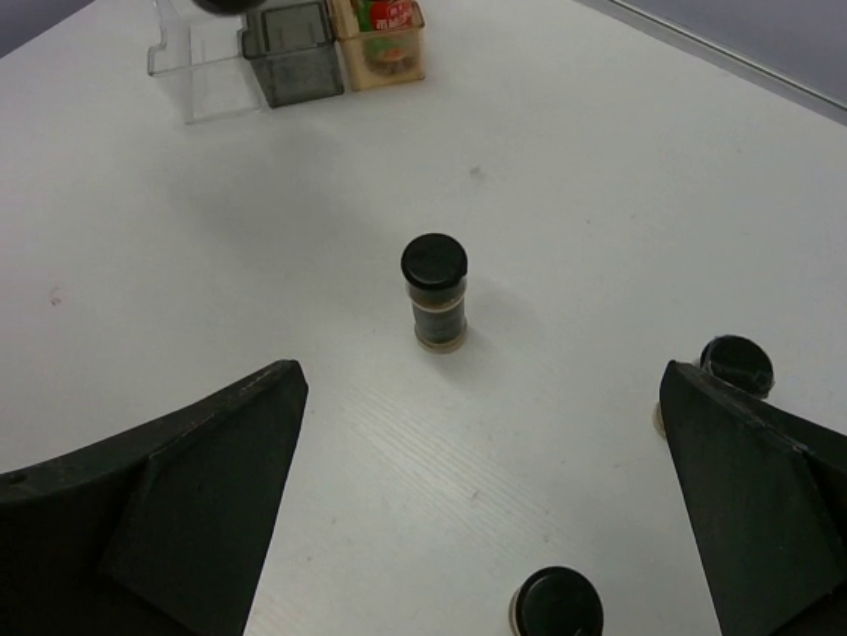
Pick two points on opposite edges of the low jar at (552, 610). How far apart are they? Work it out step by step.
Real size ≈ 4.2 cm
Edges: (510, 610), (602, 610)
Size in pixels = 602 − 510 = 92 px
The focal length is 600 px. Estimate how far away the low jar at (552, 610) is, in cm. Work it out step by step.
Distance from the camera = focal length × real size ÷ size in pixels = 600 × 4.2 ÷ 92 = 27.4 cm
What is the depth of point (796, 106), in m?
0.572
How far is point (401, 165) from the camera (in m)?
0.532
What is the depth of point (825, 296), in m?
0.471
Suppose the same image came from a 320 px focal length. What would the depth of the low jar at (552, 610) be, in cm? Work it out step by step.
Distance from the camera = focal length × real size ÷ size in pixels = 320 × 4.2 ÷ 92 = 14.6 cm
